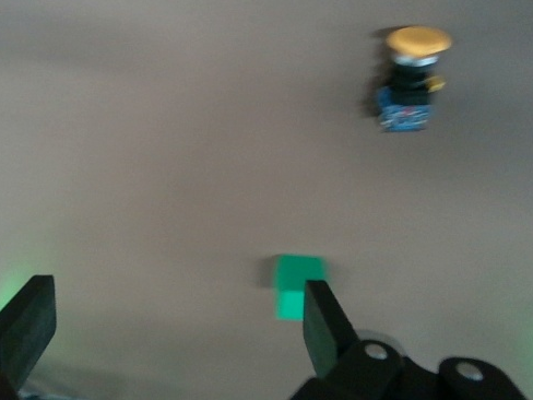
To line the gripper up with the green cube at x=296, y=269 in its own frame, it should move 10.9 centimeters to the right and 10.3 centimeters down.
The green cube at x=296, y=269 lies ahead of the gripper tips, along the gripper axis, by 29.3 centimeters.
